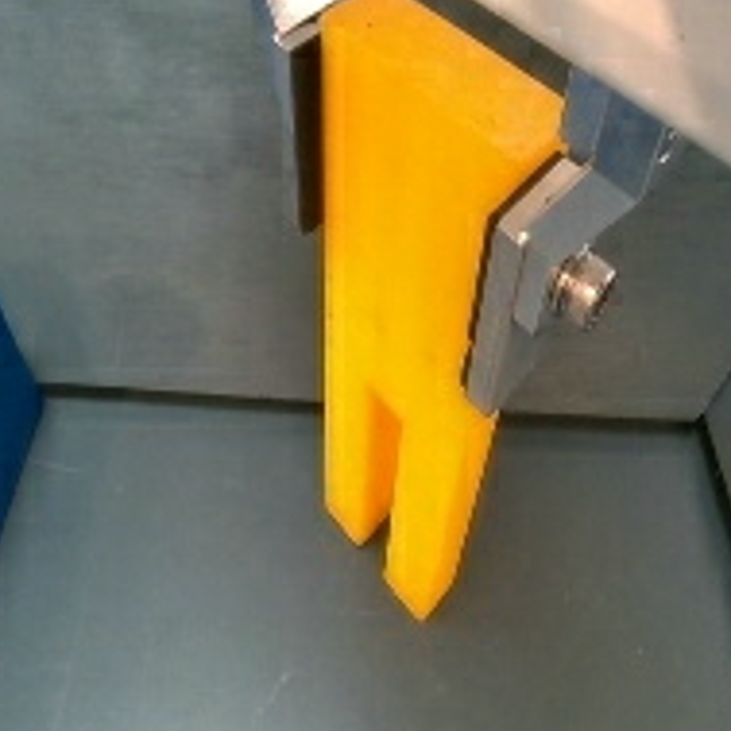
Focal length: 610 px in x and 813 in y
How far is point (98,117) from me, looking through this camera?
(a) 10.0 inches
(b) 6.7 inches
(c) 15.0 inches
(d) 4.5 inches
(a)
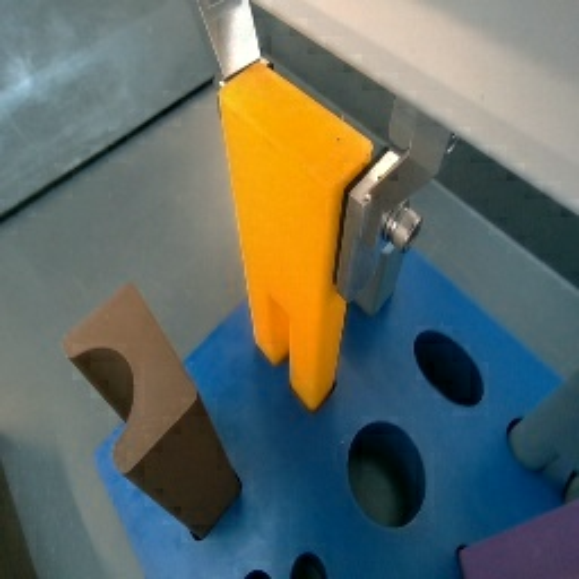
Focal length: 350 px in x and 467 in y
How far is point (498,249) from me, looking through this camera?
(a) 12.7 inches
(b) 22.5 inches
(a)
